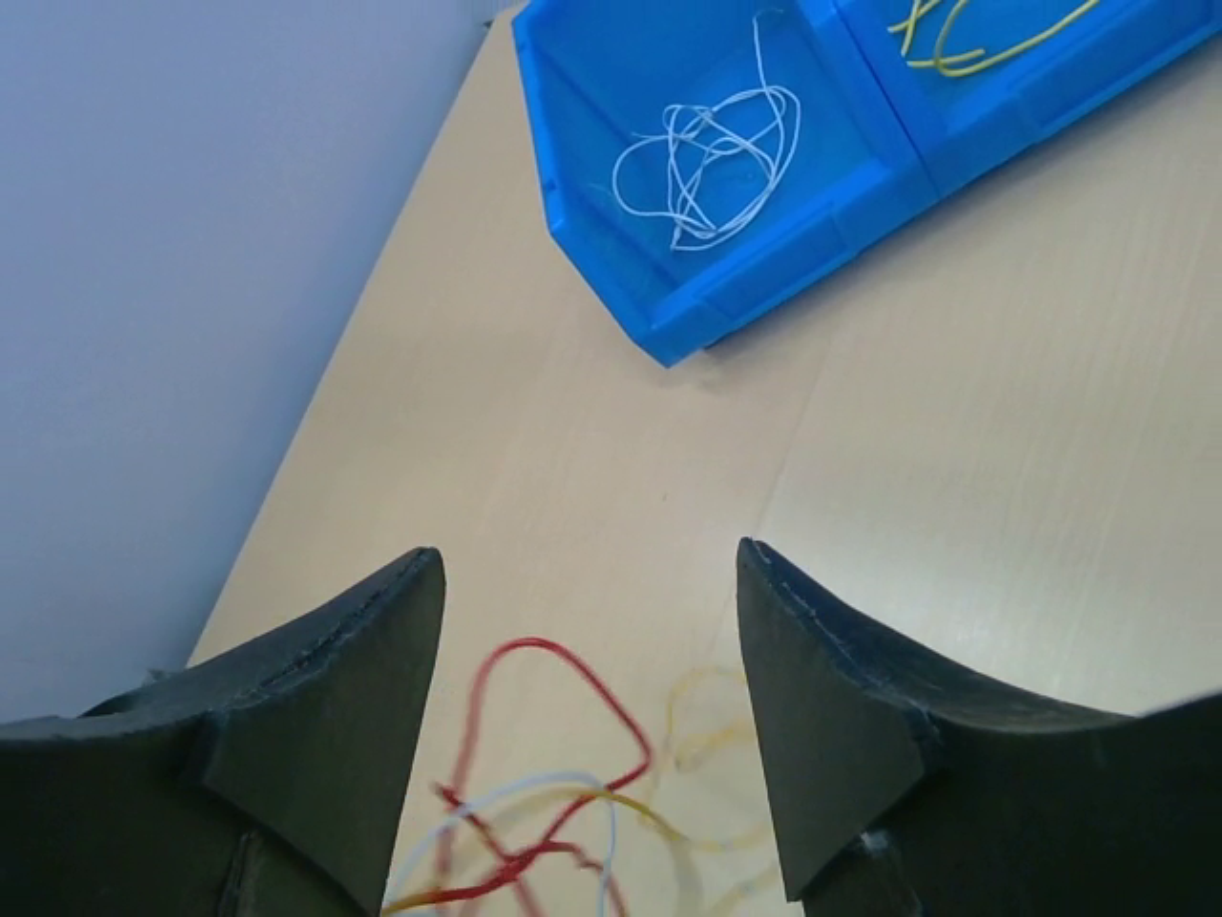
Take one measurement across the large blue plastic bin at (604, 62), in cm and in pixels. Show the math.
Actual size ≈ 14.9 cm
Opposite edges: (547, 213), (855, 44)
Size in pixels = √((855 − 547)² + (213 − 44)²) = 351 px
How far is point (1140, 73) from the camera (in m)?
0.294
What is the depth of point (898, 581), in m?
0.309
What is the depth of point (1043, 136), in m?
0.310
